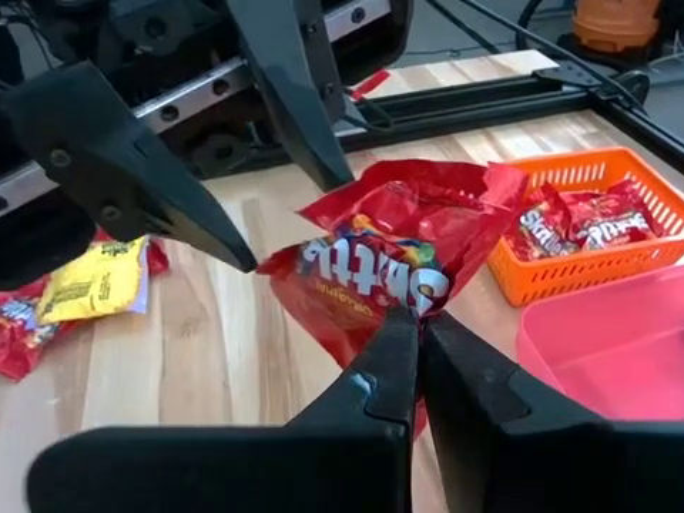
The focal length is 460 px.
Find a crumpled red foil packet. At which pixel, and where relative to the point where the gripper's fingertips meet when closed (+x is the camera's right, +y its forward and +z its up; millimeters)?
[385, 268], offset (-10, 3, 15)

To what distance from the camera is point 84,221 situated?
0.177 m

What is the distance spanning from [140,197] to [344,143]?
35.0 cm

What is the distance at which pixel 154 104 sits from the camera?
15.8 cm

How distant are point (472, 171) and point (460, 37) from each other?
132.32 inches

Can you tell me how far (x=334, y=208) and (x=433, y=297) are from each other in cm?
3.7

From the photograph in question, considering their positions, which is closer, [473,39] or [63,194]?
[63,194]

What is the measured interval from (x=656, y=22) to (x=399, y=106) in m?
2.685

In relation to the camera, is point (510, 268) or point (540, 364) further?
point (510, 268)

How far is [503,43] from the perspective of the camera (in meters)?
2.931

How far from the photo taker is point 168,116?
0.162m

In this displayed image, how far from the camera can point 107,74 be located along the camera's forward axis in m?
0.155

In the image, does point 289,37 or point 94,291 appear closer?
point 289,37

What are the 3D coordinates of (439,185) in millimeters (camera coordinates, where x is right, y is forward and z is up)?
(25, 118, 18)

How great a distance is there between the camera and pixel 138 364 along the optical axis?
31.9 centimetres

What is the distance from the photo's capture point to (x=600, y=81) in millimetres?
525

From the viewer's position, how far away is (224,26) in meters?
0.160

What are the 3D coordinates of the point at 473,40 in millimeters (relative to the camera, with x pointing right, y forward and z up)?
(881, 3007, 1440)
